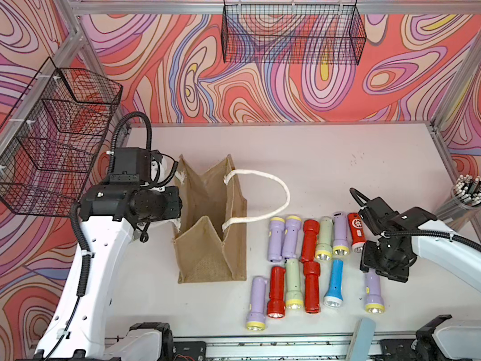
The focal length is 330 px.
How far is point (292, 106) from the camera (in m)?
1.215
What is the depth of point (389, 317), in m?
0.812
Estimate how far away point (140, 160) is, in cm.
58.8
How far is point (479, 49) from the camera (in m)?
0.997
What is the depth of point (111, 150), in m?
0.574
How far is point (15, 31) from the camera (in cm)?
73.4
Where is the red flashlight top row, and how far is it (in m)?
(312, 228), 0.925 m
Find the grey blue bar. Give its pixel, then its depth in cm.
(362, 340), 73.2 cm
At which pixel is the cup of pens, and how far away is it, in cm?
(472, 190), 86.4 cm
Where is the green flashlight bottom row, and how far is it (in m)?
(293, 270), 0.851 m
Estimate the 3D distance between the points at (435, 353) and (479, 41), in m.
0.866
